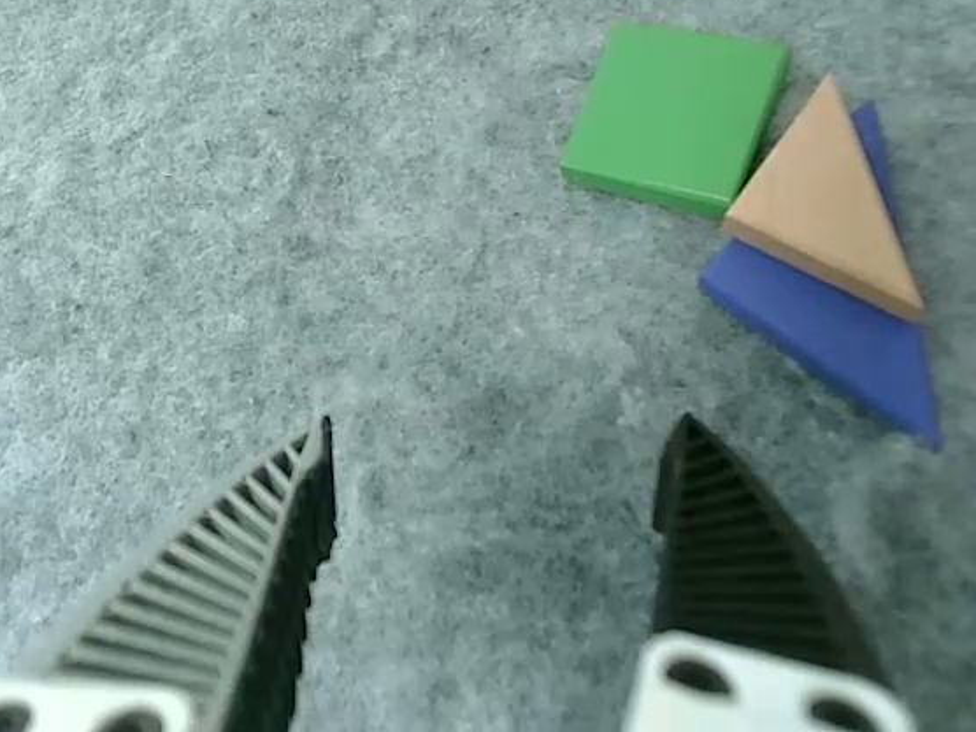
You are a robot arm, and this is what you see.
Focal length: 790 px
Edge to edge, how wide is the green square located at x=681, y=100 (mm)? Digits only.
35
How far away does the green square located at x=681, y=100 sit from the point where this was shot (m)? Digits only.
0.163
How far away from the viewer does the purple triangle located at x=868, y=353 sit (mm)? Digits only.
138
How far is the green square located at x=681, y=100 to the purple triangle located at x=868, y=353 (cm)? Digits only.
6.1
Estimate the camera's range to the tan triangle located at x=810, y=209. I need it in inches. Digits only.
5.6
